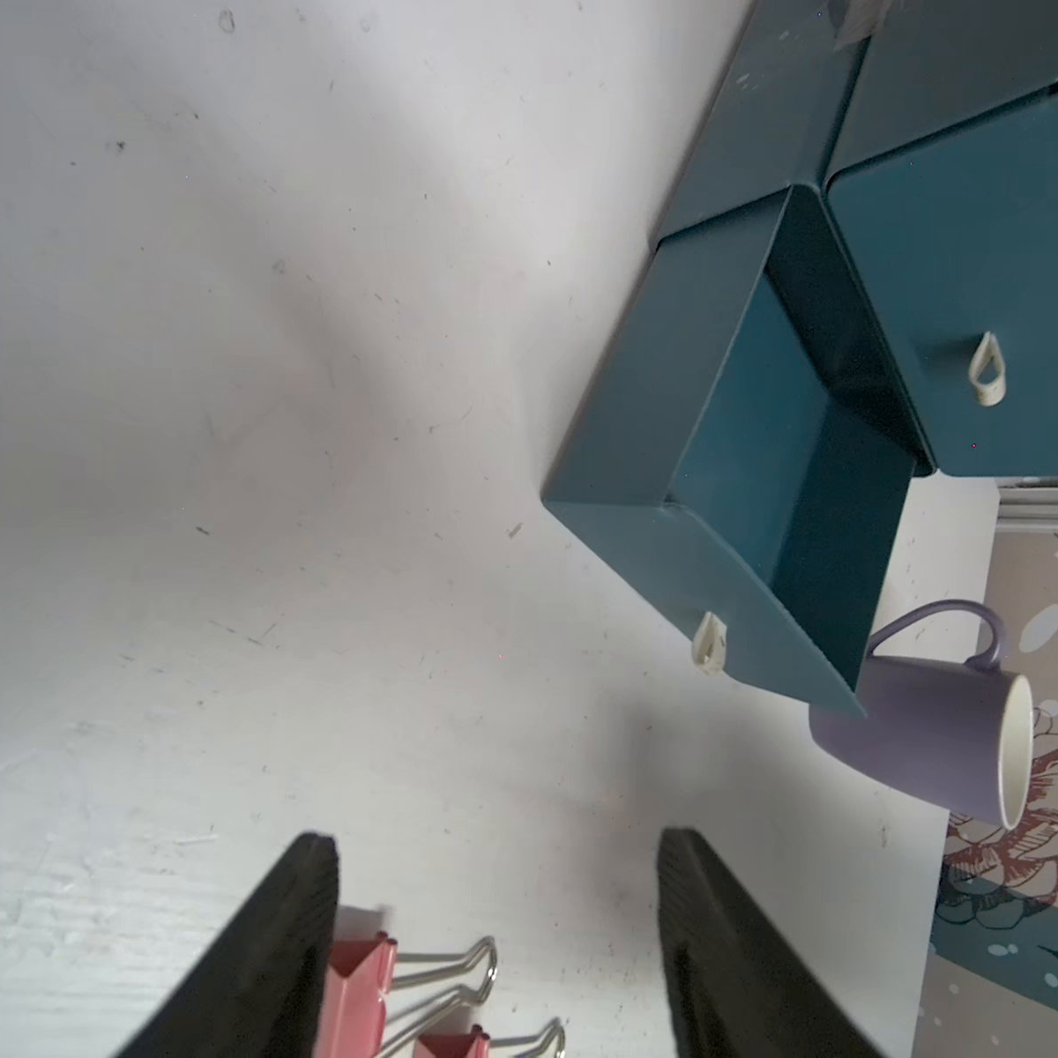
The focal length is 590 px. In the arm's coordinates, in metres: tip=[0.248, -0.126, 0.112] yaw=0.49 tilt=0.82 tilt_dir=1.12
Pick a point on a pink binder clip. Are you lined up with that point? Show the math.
Pink binder clip: at (359, 972)
Where the gripper would land if lowered straight down: (268, 696)
Gap right in the image ~ 0.023 m
Gap up in the image ~ -0.082 m
Image right, in the arm's axes = (cos(yaw), sin(yaw)) = (cos(0.49), sin(0.49)) = (0.882, 0.471)
Image up, in the arm's axes = (-sin(yaw), cos(yaw)) = (-0.471, 0.882)
Move = gap right * image right + gap up * image up = 0.023 * (0.882, 0.471) + (-0.082) * (-0.471, 0.882) = (0.059, -0.061) m
Target = tip + move = (0.248, -0.126) + (0.059, -0.061) = (0.307, -0.187) m
Length of the move = sqrt(0.059**2 + (-0.061)**2) = 0.085 m
Lined up (within 0.02 m)? 0.085 >= 0.02, so no
